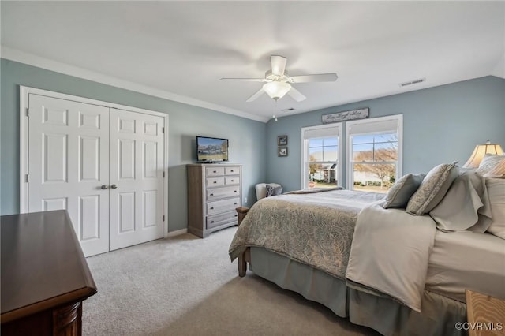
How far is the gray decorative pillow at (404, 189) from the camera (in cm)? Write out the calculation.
Edges: (384, 207), (425, 175)
Real size ≈ 40.4 cm
Apparent size = √((425 − 384)² + (207 − 175)²) = 52 px
Focal length ≈ 210 px
Distance from the camera = focal length × real size / apparent size = 210 × 40.4 / 52 = 163.2 cm
